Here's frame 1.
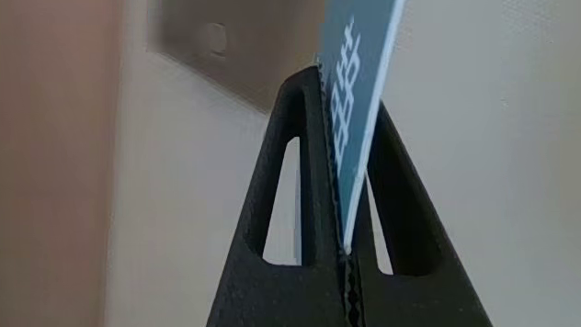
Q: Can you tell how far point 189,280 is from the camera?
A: approx. 0.313 m
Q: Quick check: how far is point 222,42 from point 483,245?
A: approx. 0.115 m
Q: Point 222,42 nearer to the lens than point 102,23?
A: yep
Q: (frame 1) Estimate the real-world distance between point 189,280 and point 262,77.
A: approx. 0.142 m
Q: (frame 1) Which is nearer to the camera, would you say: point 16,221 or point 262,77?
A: point 262,77
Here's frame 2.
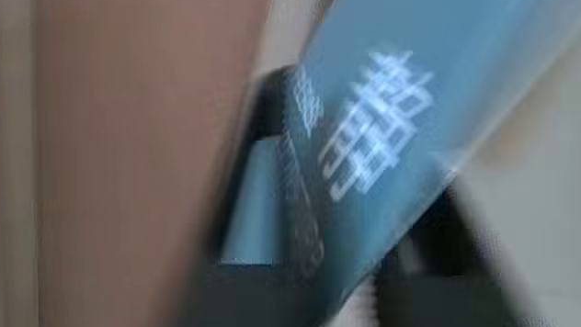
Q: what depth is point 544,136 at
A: approx. 0.203 m
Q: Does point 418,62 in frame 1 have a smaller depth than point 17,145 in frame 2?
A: yep
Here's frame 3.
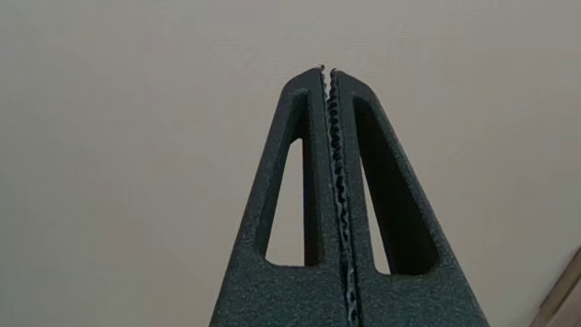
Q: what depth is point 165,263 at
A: approx. 0.724 m
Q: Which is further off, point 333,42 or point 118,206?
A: point 118,206
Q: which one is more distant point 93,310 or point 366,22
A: point 93,310
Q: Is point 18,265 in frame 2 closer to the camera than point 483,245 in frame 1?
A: nope
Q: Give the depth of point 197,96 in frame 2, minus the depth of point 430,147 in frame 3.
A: -0.172 m
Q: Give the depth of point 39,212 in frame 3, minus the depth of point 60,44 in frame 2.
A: 0.127 m
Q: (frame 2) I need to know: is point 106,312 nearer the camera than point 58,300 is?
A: yep
